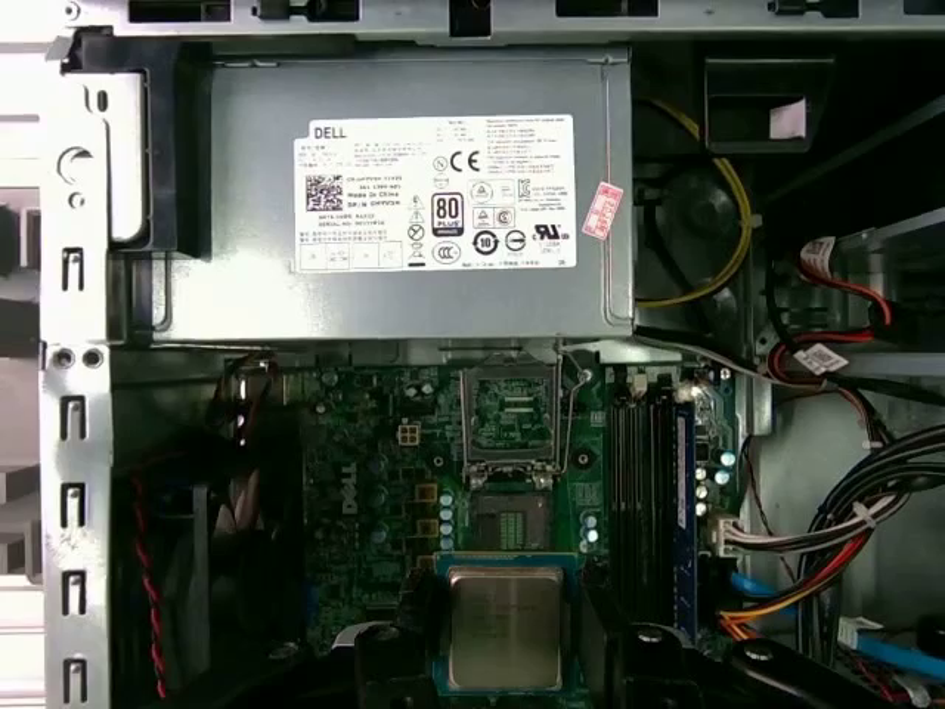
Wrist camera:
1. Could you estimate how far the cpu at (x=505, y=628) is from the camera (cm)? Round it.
15 cm
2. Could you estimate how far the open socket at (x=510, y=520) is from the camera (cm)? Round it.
30 cm
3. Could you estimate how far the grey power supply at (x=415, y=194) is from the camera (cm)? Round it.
16 cm
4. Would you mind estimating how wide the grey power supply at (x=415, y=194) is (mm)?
106 mm
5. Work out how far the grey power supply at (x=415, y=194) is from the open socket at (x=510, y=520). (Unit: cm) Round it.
19 cm
